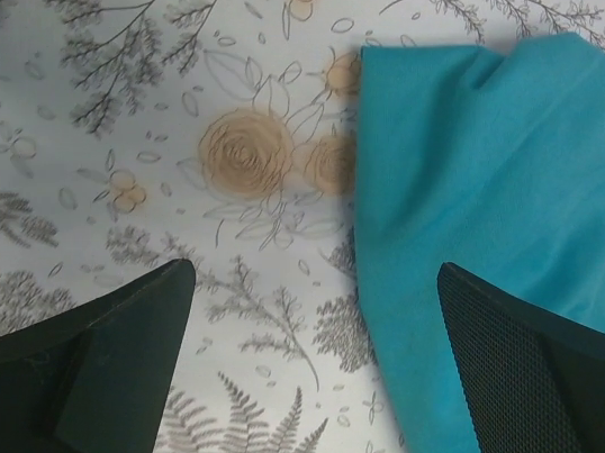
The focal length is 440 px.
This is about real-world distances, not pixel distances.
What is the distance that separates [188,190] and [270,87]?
55 millimetres

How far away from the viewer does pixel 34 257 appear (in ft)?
0.601

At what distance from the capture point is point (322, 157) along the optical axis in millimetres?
196

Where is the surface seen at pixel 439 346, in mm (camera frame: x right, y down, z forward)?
(72, 63, 229)

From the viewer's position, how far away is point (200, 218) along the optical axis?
193 millimetres

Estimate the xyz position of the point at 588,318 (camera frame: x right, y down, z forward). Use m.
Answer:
(0.169, 0.054, 0.253)

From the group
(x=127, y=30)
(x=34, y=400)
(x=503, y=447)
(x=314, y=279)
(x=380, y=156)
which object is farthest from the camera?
(x=314, y=279)

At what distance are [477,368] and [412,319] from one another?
0.114m

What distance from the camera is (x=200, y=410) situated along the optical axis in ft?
0.733

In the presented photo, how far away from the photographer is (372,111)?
184 mm

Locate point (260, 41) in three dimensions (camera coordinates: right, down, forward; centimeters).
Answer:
(-1.7, -7.4, 17.6)

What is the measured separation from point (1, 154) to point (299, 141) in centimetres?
11.6

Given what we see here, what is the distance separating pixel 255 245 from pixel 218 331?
0.151ft

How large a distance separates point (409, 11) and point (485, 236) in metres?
0.110

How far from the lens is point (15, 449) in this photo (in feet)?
0.221

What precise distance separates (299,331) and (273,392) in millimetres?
37

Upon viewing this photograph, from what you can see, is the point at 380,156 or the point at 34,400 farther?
the point at 380,156

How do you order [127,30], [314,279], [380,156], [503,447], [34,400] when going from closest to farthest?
[34,400]
[503,447]
[127,30]
[380,156]
[314,279]

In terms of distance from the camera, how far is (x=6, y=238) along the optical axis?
0.179 meters

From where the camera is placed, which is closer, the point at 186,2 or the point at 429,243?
the point at 186,2

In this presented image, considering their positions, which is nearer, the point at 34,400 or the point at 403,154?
the point at 34,400

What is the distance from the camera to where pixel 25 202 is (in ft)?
0.577

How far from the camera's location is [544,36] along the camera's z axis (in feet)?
0.628
